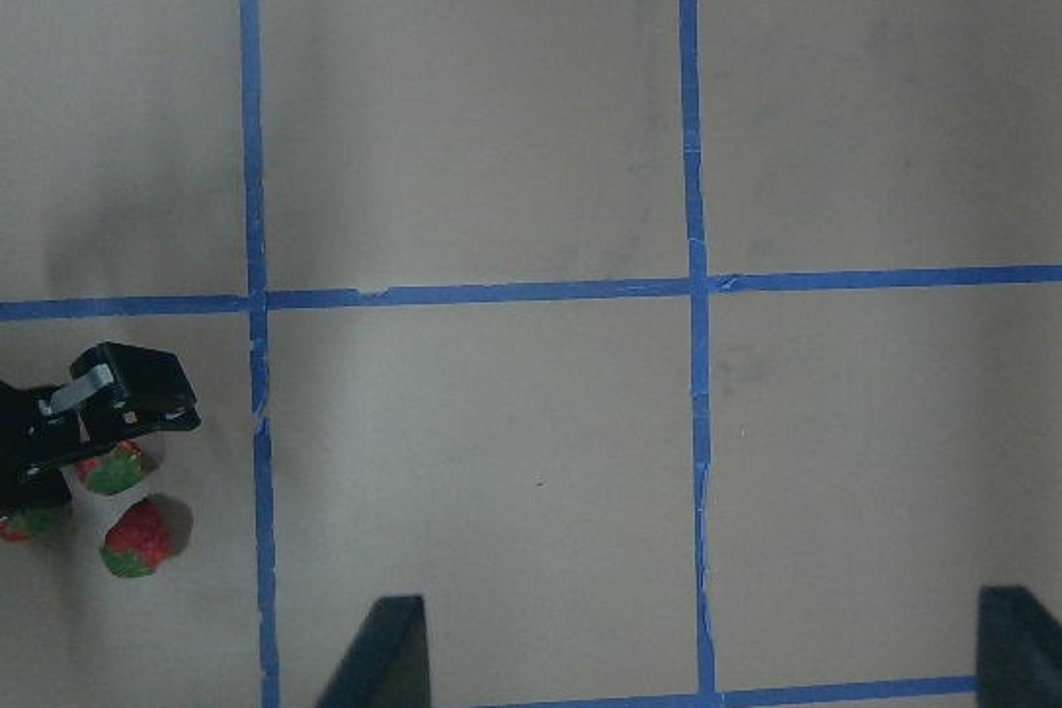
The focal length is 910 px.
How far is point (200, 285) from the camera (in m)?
0.495
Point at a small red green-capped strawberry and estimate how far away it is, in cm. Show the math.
Position in the image: (137, 547)
Edges: (118, 522), (159, 564)
Apparent size = sqrt((159 - 118)^2 + (564 - 522)^2) = 59 px
Actual size ≈ 3.0 cm
Depth = focal length * actual size / apparent size = 910 * 3.0 / 59 = 46.3 cm
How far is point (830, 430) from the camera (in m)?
0.522
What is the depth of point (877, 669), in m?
0.527
